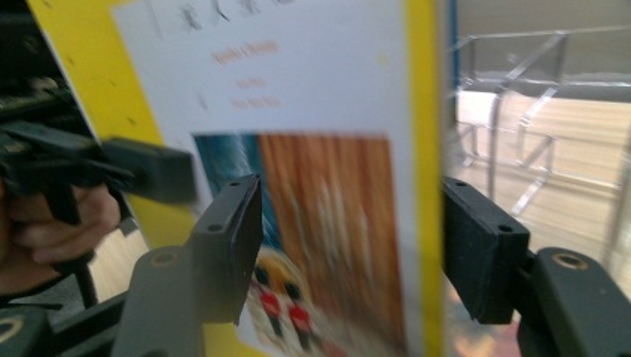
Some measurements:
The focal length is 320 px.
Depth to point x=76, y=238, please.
Point x=76, y=238 appears at a camera distance of 214 millimetres.
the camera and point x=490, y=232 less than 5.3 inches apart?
yes
